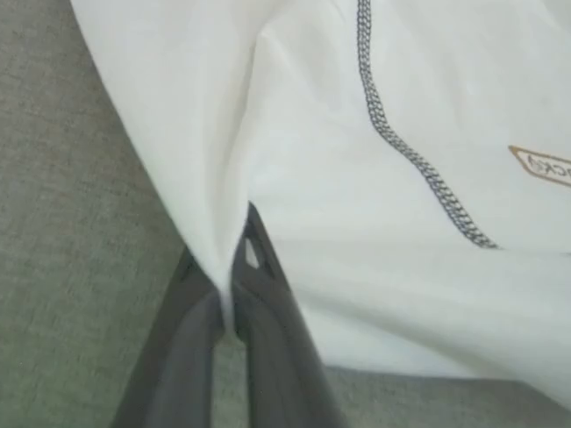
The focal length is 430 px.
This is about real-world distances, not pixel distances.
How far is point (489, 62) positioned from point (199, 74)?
0.171m

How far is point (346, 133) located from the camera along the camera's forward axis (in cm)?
16.8

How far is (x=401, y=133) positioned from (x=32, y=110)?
142mm

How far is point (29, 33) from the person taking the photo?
13.6cm

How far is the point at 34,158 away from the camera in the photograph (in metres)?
0.119

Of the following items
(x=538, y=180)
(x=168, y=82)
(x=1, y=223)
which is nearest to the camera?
(x=1, y=223)

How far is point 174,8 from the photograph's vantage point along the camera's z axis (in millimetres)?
163

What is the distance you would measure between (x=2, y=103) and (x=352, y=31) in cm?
14.5

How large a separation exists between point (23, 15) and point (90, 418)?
5.37 inches

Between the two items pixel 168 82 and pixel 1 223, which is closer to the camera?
pixel 1 223

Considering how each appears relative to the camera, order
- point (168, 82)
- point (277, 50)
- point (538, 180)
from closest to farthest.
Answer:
point (168, 82)
point (277, 50)
point (538, 180)

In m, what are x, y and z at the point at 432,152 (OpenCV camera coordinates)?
(0.060, -0.026, 0.189)

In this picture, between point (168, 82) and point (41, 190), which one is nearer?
point (41, 190)

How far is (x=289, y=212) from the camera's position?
0.442ft

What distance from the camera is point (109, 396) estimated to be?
104mm

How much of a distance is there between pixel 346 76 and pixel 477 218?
0.074 meters

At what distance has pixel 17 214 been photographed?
111mm

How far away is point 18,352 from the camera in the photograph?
0.099 m

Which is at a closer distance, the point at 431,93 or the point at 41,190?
the point at 41,190

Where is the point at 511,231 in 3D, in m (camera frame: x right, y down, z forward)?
(0.085, 0.006, 0.179)

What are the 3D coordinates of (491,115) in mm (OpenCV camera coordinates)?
(98, -48, 221)

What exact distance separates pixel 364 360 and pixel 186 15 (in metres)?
0.139

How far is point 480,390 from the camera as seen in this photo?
149 mm
